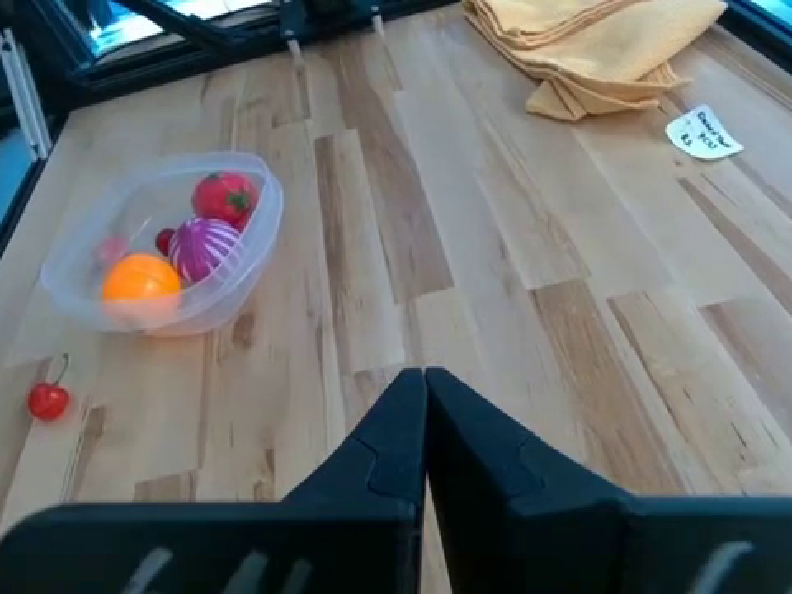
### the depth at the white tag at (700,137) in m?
0.420 m

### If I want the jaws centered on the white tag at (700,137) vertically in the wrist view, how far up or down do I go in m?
up 0.027 m

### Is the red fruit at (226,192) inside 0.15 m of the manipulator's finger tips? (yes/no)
no

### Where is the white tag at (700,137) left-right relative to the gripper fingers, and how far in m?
right 0.243 m

